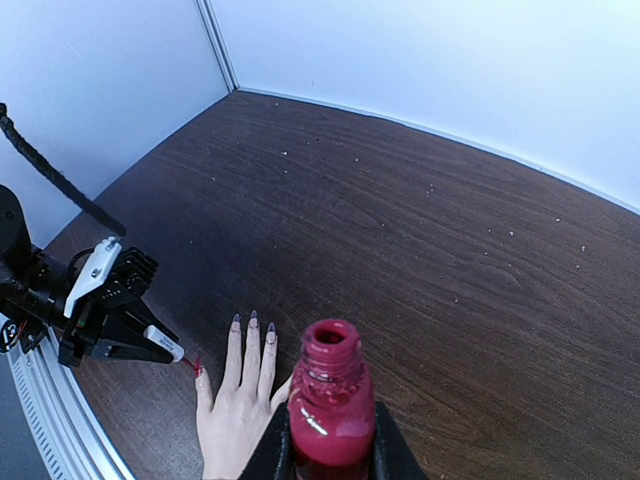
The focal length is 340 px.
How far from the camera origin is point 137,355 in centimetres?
26.7

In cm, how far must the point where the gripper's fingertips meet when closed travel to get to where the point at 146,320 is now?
24.4

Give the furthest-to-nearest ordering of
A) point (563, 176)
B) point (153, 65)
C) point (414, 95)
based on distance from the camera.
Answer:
point (153, 65)
point (414, 95)
point (563, 176)

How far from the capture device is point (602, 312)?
31.8 cm

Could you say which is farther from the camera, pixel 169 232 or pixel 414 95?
pixel 414 95

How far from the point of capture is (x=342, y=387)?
67mm

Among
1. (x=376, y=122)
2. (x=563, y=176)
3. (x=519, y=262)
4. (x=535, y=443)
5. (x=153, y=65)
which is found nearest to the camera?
(x=535, y=443)

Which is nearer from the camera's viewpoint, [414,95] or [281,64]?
[414,95]

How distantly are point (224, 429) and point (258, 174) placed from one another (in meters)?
0.425

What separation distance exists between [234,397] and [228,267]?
20.3cm

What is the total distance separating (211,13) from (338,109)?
459 mm

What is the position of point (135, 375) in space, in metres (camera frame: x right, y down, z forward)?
(-0.250, 0.181, 0.375)

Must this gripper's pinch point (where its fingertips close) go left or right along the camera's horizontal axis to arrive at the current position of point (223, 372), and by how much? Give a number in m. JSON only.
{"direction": "left", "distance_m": 0.120}

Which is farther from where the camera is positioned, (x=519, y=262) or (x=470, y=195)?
(x=470, y=195)

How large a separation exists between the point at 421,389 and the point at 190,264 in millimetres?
362

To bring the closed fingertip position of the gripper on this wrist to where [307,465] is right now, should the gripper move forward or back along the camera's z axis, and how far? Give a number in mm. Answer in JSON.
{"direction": "back", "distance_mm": 27}

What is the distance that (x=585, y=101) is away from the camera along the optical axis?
37.5 cm

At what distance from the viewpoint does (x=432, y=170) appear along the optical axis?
52.0 cm

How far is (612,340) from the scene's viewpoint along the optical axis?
0.293 metres

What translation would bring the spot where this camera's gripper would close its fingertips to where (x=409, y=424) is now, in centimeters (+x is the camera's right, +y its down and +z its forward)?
(8.3, 13.2, 20.6)

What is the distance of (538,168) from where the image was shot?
1.608 ft

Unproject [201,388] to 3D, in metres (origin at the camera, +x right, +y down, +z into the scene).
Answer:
(-0.130, 0.158, 0.317)

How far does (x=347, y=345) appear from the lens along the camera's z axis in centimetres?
6.6

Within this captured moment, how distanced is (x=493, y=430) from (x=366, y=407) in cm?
30.3

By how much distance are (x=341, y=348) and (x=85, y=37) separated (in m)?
0.841

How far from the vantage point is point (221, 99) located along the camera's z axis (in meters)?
0.845

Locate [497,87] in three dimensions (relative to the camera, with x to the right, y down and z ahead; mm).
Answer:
(280, -244, 464)
